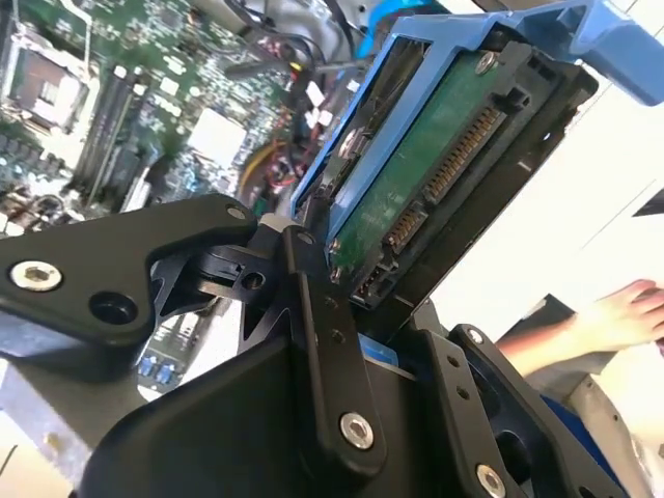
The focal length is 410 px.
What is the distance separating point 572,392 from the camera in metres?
1.175

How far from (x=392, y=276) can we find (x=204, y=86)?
373 mm

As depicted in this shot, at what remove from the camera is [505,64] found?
0.297 ft

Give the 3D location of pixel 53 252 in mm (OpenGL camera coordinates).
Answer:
(-48, -1, -70)

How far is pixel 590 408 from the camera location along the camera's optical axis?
3.675 feet

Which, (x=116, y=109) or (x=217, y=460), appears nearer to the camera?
(x=217, y=460)

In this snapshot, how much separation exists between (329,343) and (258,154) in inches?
13.00

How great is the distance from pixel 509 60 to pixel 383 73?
8.0cm

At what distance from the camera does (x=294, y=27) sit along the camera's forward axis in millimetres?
395

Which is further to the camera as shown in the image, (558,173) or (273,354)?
(558,173)

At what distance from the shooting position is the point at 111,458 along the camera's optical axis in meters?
0.052

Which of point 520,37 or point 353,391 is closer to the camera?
point 353,391

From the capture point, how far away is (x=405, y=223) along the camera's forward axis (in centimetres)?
10.6

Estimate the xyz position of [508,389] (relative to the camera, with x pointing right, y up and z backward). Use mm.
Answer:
(45, -36, -102)

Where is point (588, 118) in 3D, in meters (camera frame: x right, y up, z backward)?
(0.284, 0.141, -0.446)

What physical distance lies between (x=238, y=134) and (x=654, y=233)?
570 millimetres

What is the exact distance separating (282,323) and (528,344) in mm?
804

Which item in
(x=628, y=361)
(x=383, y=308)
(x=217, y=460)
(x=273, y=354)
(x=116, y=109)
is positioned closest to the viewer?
(x=217, y=460)

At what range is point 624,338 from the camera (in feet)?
2.390

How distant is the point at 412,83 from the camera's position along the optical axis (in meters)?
0.124

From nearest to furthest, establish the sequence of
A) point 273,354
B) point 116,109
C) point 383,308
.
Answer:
point 273,354 < point 383,308 < point 116,109

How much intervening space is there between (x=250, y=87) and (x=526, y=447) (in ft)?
1.309

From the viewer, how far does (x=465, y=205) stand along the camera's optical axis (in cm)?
9.9
